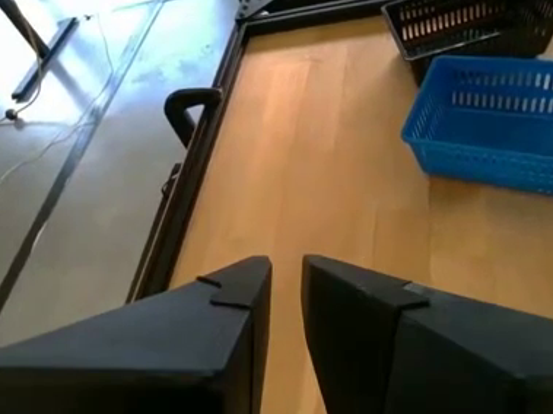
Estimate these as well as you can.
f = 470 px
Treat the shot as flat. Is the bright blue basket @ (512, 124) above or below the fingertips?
above

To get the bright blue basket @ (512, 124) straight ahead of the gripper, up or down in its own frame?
down

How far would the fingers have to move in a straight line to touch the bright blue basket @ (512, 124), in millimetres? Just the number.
445

